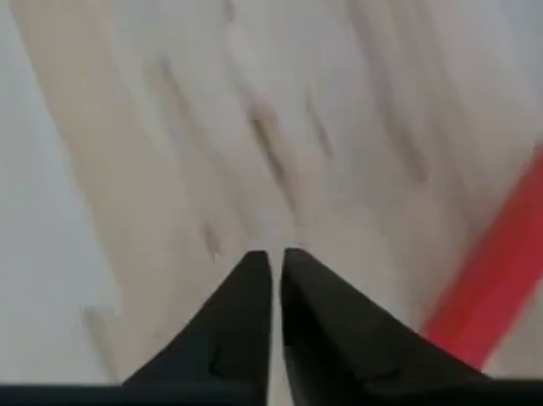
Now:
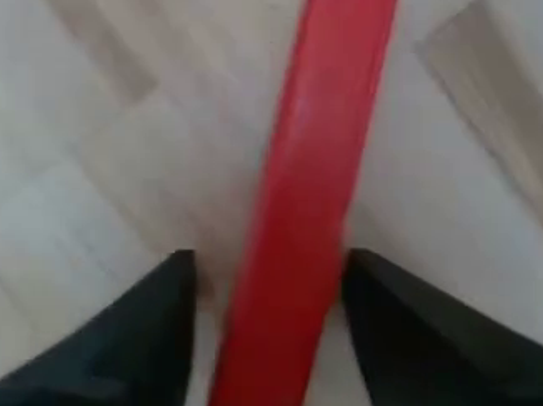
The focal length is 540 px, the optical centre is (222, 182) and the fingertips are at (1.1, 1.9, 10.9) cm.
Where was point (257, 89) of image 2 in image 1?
[486, 190]
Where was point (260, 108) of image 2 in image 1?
[485, 209]
